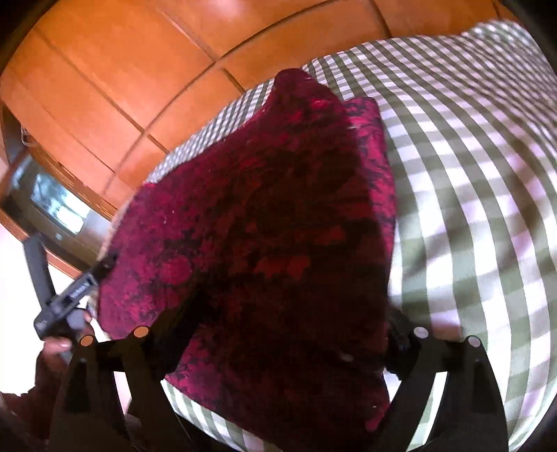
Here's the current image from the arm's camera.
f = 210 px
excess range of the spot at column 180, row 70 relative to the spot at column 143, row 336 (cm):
33.6
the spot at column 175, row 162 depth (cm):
52.8
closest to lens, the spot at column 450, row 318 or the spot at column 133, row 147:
spot at column 450, row 318
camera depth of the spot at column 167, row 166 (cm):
56.3
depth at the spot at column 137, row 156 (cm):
68.0
